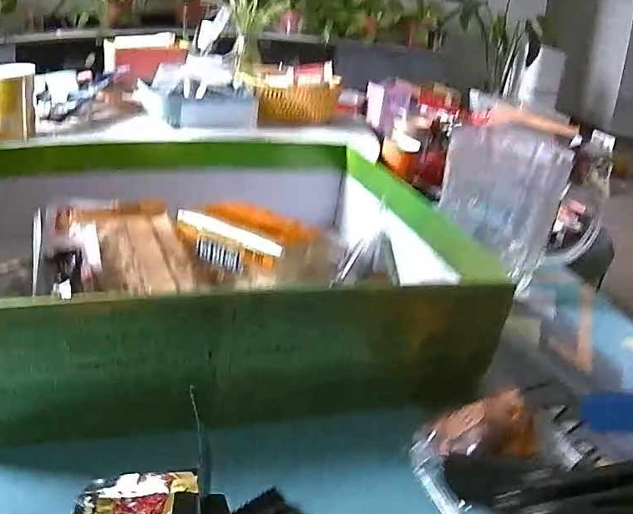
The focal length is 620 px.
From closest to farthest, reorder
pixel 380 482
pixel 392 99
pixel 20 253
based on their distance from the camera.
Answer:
pixel 380 482
pixel 20 253
pixel 392 99

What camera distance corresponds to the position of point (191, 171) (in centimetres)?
41.7

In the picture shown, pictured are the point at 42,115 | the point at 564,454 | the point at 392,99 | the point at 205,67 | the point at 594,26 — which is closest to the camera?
the point at 564,454

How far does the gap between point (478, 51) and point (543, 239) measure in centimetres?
307.9

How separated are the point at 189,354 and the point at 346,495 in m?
0.085

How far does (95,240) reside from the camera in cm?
28.8

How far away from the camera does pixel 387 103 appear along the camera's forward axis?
2579 millimetres

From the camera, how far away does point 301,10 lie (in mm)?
2611

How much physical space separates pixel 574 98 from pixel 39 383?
458.9cm

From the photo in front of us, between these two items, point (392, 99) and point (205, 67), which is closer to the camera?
point (205, 67)

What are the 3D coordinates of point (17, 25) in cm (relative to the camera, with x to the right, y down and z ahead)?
(-110.6, -95.6, 214.1)

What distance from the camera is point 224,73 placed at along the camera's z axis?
1096 millimetres

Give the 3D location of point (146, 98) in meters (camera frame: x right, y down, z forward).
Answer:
(-0.286, -0.285, 1.052)

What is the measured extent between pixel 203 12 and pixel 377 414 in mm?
2451

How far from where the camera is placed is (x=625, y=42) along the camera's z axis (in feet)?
12.638

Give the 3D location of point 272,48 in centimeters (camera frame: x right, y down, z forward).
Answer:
(-15.7, -90.1, 260.2)

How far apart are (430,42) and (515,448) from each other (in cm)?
298.8

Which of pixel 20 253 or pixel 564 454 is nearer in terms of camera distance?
pixel 564 454

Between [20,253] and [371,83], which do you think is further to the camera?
[371,83]

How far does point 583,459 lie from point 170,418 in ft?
0.664

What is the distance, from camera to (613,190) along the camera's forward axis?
3006mm

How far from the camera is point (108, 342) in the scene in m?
0.222

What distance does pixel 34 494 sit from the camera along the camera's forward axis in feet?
0.677
